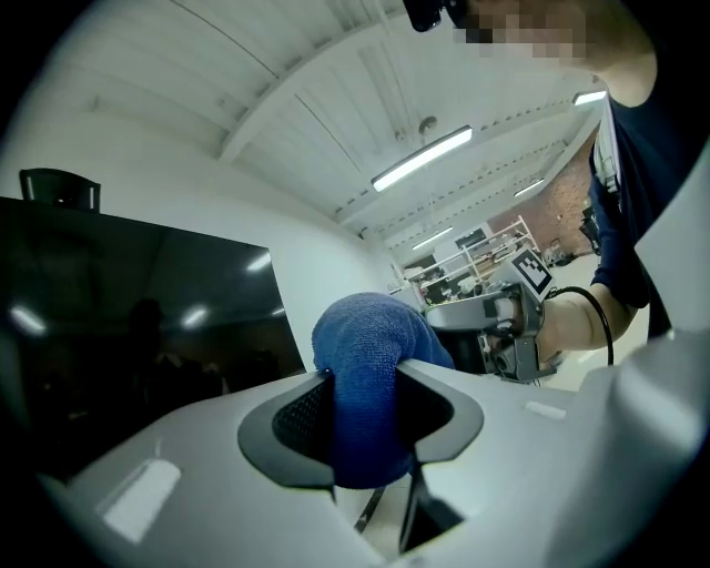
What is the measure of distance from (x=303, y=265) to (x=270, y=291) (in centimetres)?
90.5

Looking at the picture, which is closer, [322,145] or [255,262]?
[255,262]

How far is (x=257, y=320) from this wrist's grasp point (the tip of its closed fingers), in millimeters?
423

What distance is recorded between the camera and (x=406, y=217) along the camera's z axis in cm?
342.4

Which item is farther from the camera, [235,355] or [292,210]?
[292,210]

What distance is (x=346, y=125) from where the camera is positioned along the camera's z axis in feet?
4.002

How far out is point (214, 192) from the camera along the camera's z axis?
2.751 feet

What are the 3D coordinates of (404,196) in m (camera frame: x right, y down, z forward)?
(0.800, -1.410, 2.648)

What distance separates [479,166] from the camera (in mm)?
2317

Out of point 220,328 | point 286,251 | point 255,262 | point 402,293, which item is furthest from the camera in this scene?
point 402,293

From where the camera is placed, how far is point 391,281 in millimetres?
2961

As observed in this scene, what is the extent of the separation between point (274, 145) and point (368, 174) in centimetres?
117.9

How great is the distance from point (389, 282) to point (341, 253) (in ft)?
3.991

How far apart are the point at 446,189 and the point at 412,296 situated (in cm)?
226.8

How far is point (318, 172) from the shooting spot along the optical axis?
5.357ft

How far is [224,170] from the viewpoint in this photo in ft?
3.102

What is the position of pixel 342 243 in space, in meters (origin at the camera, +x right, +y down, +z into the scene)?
(-0.216, -0.499, 2.310)

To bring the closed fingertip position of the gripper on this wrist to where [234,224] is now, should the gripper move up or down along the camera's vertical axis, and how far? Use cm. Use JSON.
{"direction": "up", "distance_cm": 40.9}

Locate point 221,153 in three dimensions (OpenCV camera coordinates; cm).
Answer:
(-103.1, -95.1, 87.2)

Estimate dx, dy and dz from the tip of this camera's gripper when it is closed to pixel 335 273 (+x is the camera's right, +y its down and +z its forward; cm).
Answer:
(-24.2, -11.2, 165.2)

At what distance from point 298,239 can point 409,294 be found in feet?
5.342

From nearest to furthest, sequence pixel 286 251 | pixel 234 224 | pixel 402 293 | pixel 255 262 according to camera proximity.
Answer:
1. pixel 255 262
2. pixel 234 224
3. pixel 286 251
4. pixel 402 293

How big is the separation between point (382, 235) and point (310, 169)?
2388 mm

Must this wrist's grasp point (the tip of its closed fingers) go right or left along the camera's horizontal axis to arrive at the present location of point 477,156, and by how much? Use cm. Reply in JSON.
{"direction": "right", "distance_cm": 198.4}

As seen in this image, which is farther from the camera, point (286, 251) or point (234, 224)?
point (286, 251)

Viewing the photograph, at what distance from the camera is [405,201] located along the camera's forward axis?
2.800 meters

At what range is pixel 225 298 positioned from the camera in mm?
358
